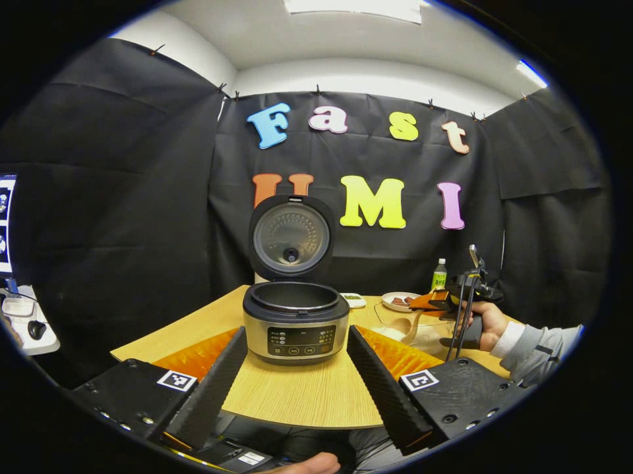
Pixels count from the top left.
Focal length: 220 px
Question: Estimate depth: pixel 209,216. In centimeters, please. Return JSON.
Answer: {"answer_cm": 99.1}

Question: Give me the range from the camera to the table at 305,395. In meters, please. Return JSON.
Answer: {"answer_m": 0.251}

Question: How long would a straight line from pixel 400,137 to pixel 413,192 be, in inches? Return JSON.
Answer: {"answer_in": 15.0}

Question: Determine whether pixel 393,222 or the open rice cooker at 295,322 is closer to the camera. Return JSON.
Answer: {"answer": "open rice cooker at 295,322"}

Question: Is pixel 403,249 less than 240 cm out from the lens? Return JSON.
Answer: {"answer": true}

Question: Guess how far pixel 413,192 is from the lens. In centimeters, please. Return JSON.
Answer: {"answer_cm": 101.1}

